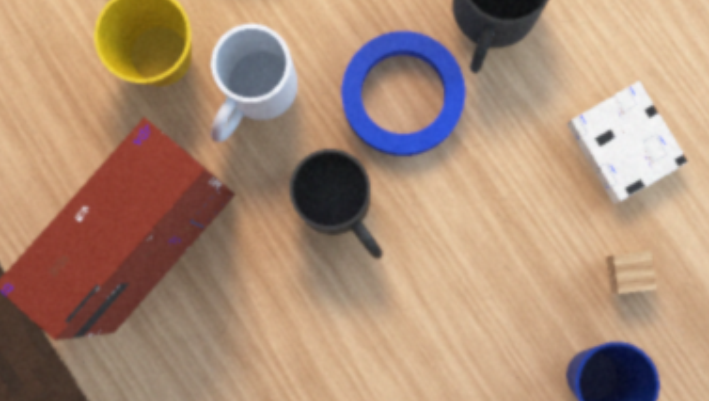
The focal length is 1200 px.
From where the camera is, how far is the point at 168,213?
89.0 cm

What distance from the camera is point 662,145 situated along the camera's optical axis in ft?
3.48

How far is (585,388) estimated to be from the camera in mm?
1068

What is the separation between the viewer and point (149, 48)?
1.10 metres

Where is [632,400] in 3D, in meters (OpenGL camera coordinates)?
(0.232, -0.166, -1.006)

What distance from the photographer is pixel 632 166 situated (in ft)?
3.48

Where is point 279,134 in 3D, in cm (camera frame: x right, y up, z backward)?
(-6.9, 6.0, -109.5)

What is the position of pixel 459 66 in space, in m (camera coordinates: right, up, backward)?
(0.094, 0.120, -1.073)

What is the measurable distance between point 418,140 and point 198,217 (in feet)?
0.68

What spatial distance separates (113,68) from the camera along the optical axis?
1.02 metres

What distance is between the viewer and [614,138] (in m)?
1.06

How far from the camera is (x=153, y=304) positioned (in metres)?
1.08

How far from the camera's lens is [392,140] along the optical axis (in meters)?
1.07
